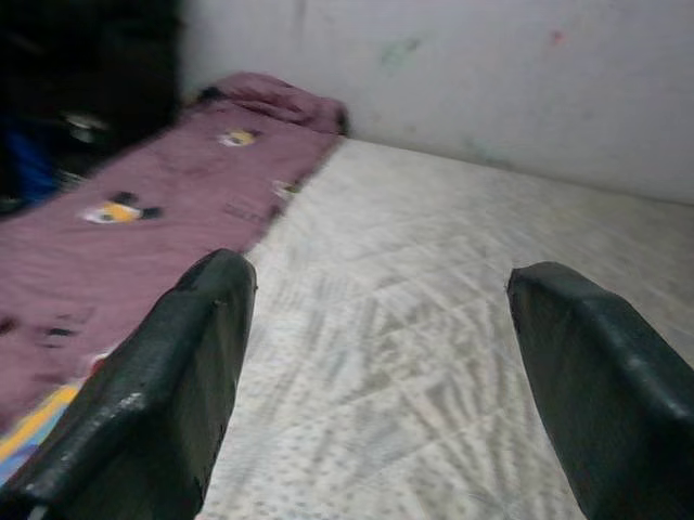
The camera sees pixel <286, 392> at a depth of 0.573 meters.
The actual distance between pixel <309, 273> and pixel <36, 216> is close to 0.531 meters.
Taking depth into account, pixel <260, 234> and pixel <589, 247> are 0.749 meters apart.
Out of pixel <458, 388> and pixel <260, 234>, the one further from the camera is pixel <260, 234>.
